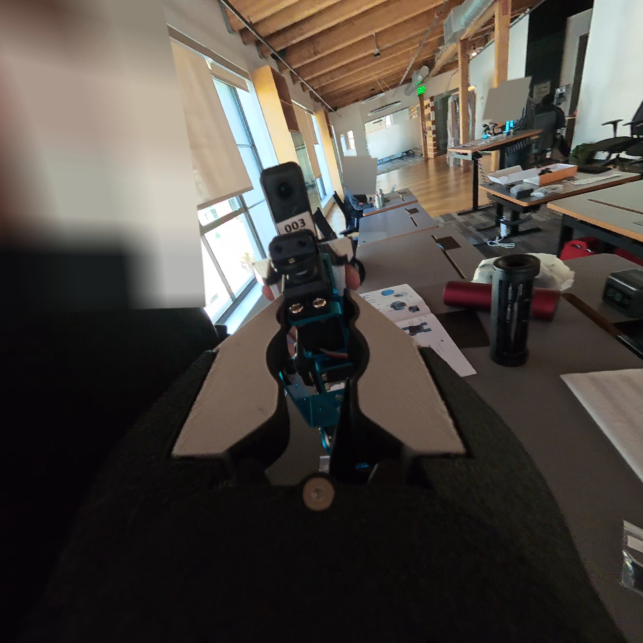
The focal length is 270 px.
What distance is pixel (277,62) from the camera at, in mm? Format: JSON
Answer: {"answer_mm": 4978}
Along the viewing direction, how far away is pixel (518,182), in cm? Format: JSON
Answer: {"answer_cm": 261.8}
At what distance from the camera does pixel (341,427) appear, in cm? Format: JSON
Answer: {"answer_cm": 11.6}
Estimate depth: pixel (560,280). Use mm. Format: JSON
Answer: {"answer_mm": 560}
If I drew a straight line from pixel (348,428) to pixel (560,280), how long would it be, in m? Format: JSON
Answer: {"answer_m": 0.672}
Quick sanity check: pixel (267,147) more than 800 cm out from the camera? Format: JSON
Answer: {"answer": false}
